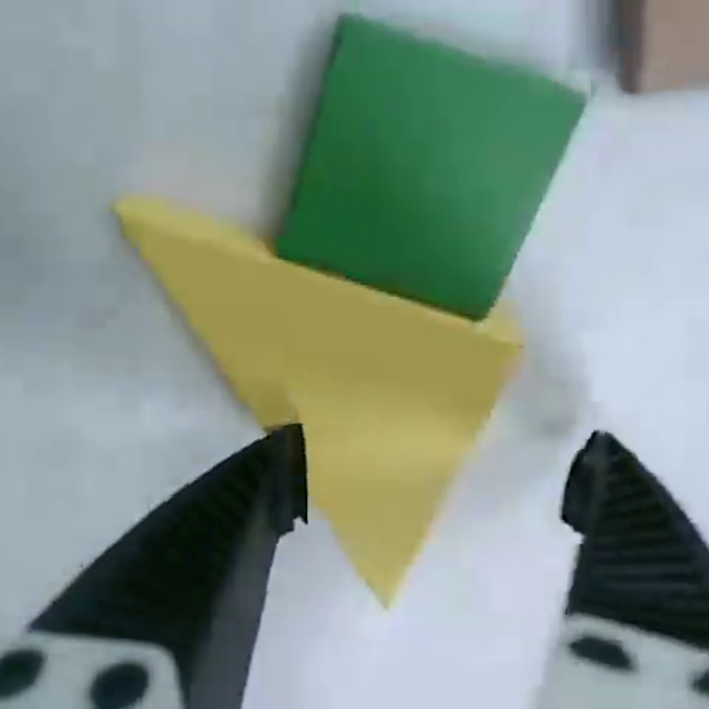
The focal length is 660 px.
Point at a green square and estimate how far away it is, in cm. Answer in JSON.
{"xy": [437, 146], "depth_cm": 9.6}
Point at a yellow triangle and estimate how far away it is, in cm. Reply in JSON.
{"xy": [392, 383], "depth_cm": 11.7}
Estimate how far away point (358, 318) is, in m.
0.11
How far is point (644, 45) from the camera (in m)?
0.09
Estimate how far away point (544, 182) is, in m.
0.10
